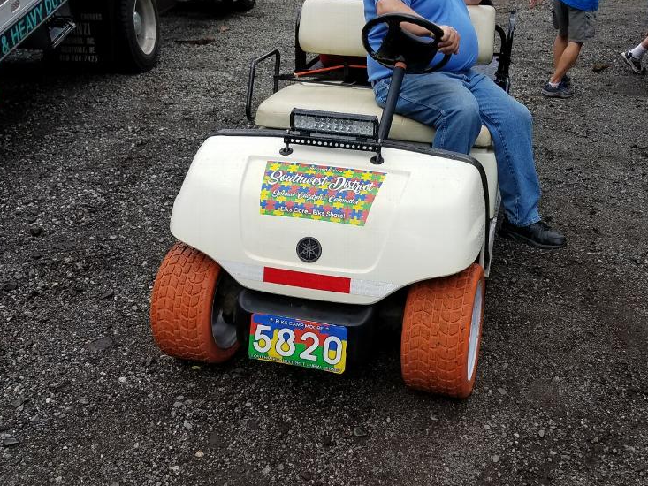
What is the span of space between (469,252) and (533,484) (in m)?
0.76

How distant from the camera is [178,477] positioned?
7.48 ft

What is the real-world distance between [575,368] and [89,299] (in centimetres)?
216

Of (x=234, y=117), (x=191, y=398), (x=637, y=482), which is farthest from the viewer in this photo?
(x=234, y=117)

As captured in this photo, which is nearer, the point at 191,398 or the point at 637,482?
the point at 637,482

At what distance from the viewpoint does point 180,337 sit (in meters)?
2.53

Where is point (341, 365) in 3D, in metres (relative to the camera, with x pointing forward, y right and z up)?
(2.36, 0.06, -0.41)

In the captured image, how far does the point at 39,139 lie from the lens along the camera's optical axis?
5086mm

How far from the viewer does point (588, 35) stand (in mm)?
5612

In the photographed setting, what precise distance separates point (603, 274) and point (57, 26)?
4.58 m

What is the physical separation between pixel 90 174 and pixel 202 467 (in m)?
2.74

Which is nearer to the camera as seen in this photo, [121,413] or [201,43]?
[121,413]

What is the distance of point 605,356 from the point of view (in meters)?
2.80

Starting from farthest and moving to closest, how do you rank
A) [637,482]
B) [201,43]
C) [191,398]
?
[201,43], [191,398], [637,482]

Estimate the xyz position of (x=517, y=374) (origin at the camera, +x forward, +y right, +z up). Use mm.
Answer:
(2708, 763, -517)

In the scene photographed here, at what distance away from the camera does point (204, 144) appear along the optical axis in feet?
8.52

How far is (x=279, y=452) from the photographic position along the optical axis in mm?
2366

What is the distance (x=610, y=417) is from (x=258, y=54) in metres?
5.84

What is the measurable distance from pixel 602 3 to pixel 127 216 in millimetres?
8685

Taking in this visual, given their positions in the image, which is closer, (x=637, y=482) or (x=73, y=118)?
(x=637, y=482)

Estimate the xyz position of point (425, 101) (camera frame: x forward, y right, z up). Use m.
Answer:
(2.95, 0.44, 0.61)

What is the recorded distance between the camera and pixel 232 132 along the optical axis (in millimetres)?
2615

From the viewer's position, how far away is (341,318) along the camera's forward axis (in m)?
2.37
